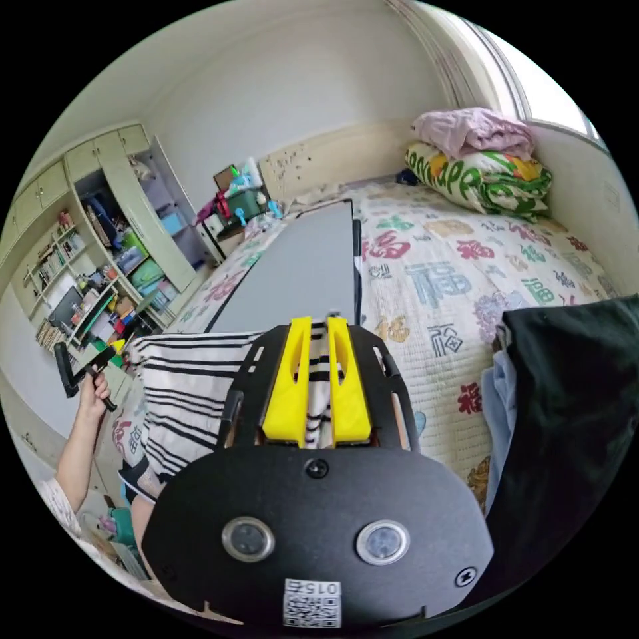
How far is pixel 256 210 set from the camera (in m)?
2.76

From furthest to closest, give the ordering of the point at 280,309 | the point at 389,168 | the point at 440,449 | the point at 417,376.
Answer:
the point at 389,168
the point at 280,309
the point at 417,376
the point at 440,449

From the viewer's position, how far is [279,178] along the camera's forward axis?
8.569 ft

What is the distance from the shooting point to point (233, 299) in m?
1.00

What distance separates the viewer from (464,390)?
359 millimetres

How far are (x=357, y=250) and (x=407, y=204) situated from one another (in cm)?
94.5

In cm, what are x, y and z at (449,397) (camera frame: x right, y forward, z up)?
(30.7, 36.7, -16.6)

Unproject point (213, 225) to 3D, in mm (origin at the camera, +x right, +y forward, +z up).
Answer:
(-1915, 2819, 1817)

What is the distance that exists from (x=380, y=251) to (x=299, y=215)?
155.1 centimetres

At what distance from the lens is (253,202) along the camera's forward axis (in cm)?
268.5

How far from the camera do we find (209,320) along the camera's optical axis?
960 millimetres

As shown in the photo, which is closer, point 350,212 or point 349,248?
point 349,248

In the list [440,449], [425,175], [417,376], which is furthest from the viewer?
[425,175]

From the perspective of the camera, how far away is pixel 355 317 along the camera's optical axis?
62.0cm

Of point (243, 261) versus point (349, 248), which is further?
point (243, 261)

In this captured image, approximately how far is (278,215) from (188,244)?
2.93 meters

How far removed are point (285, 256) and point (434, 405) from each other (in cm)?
112.4

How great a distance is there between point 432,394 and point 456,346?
158mm

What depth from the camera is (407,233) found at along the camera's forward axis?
94.5cm

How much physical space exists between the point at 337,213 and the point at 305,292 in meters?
1.17

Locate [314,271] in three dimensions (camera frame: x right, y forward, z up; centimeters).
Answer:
(-2.6, 89.3, 26.5)

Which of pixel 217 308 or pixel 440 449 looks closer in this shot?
pixel 440 449

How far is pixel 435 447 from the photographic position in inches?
12.07
